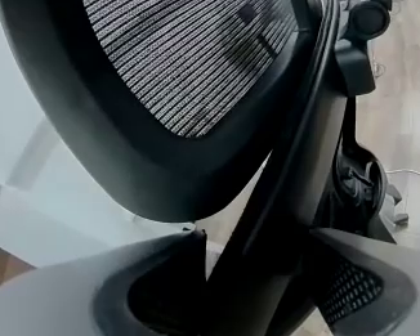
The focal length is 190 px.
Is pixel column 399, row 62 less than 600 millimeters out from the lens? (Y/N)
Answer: N
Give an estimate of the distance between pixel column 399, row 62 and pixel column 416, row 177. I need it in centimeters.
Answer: 94.9 centimeters
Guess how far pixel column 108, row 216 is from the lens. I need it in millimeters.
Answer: 1619 millimeters
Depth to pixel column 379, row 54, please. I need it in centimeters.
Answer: 103.7 centimeters
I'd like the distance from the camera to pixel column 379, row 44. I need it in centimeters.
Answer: 105.5 centimeters
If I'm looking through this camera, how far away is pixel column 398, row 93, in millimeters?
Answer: 843 millimeters
